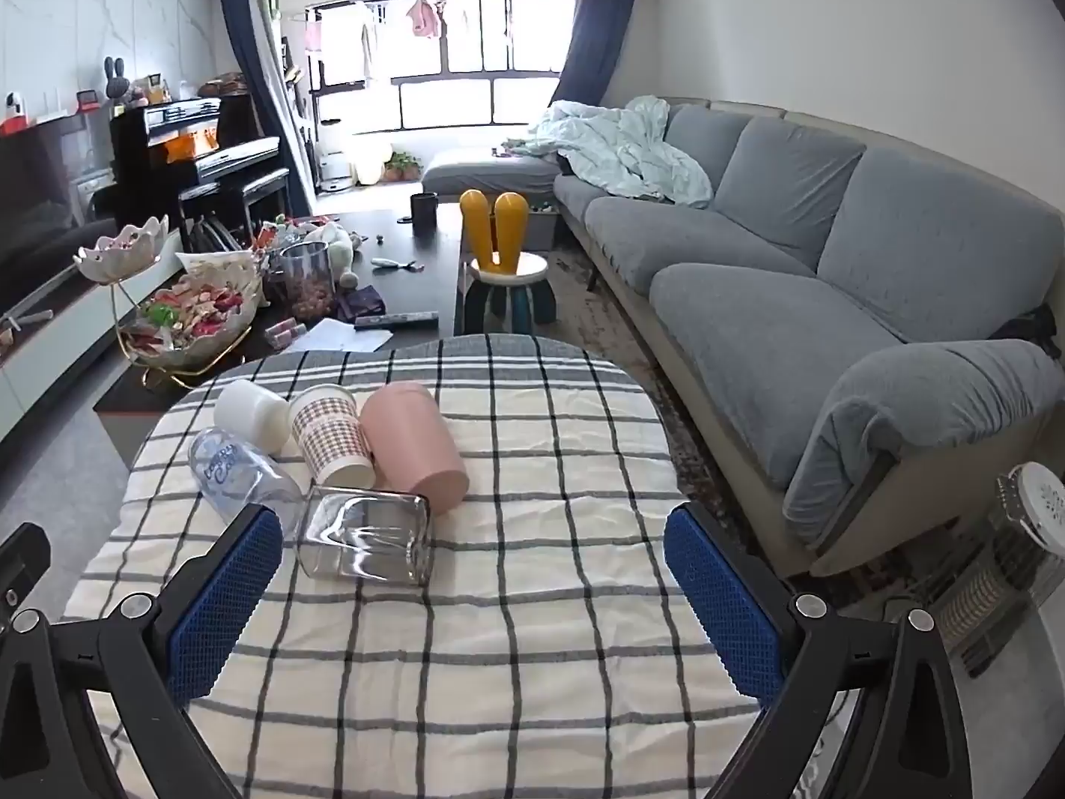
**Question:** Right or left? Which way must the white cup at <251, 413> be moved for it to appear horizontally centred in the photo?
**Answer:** right

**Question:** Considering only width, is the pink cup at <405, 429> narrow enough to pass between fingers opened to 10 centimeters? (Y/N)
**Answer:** Y

